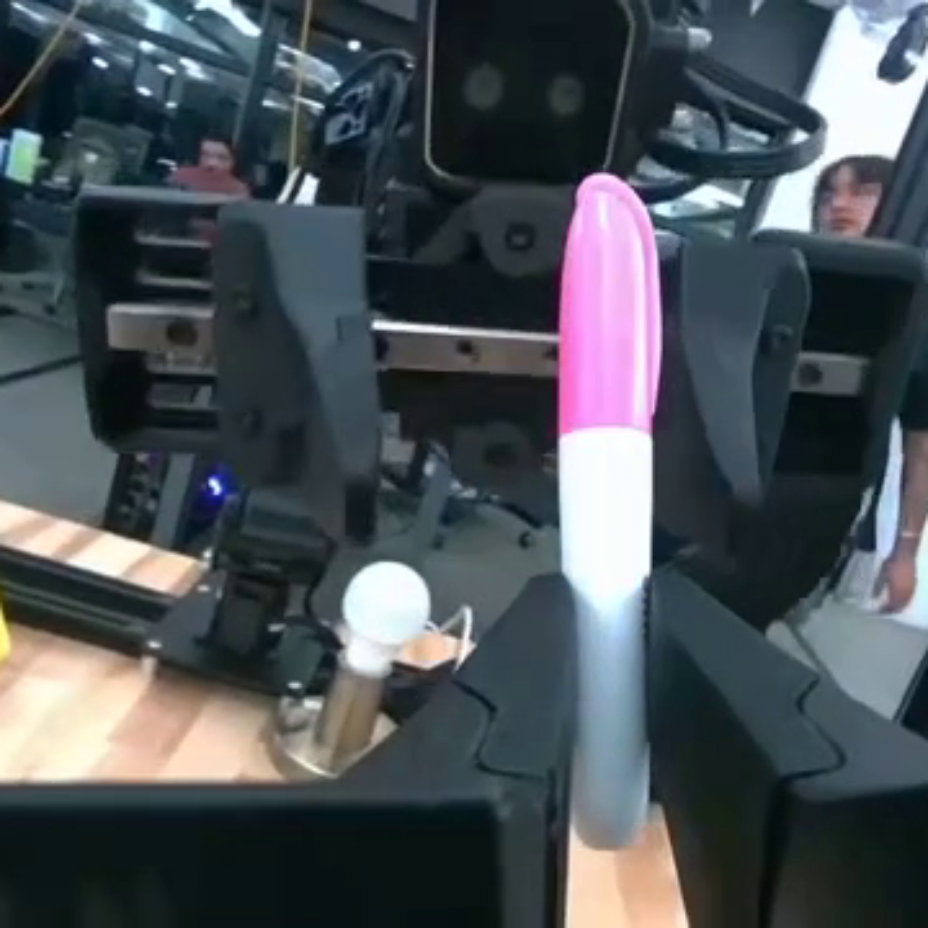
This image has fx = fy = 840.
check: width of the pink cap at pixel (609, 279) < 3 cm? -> yes
